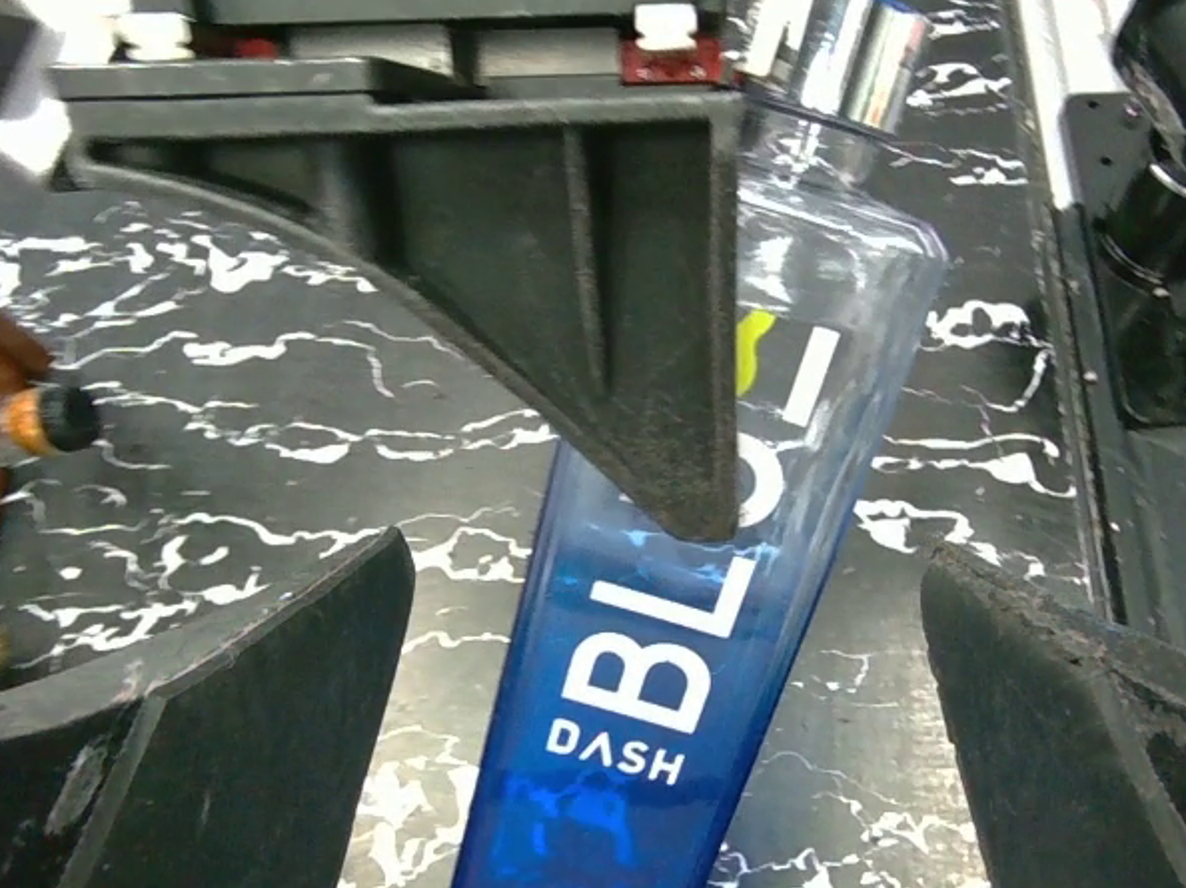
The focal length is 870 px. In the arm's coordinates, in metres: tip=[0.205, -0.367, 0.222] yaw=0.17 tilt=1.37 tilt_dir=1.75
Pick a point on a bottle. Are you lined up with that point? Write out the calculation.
Bottle: at (661, 619)
Spot straight below the gripper: (669, 601)
Error right in the picture ≈ -0.001 m
Error up in the picture ≈ -0.003 m
Picture right, in the arm's axes = (cos(yaw), sin(yaw)) = (cos(0.17), sin(0.17)) = (0.986, 0.169)
Picture up, in the arm's axes = (-sin(yaw), cos(yaw)) = (-0.169, 0.986)
Move = error right * picture right + error up * picture up = -0.001 * (0.986, 0.169) + (-0.003) * (-0.169, 0.986) = (0.000, -0.003) m
Goal = tip + move = (0.205, -0.367) + (0.000, -0.003) = (0.205, -0.370) m
Length of the move = sqrt(0.000^2 + (-0.003)^2) = 0.003 m
Lined up (within 0.02 m)? 0.003 < 0.02, so yes
